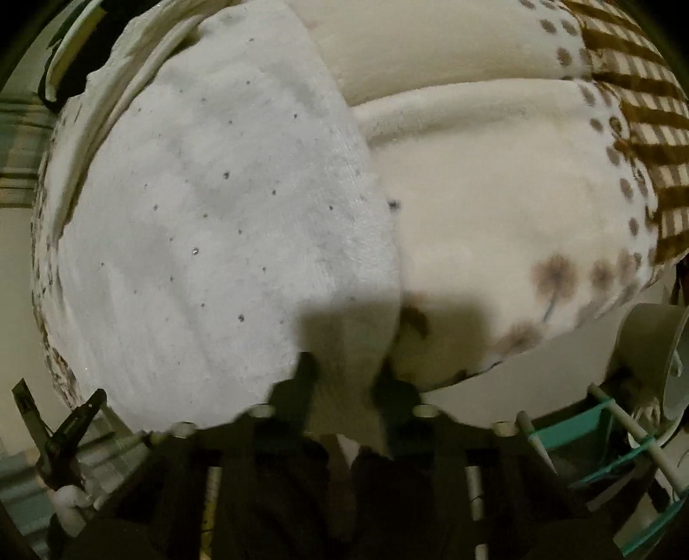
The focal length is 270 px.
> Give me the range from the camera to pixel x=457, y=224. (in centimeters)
Roughly 10.9cm
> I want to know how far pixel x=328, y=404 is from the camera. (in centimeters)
Roughly 12.7cm
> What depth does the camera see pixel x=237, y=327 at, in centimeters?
Roughly 14.6cm
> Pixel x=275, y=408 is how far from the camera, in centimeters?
Roughly 8.1cm
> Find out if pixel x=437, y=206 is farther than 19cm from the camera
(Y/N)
N
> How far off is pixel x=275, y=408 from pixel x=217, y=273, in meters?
Roughly 0.096m
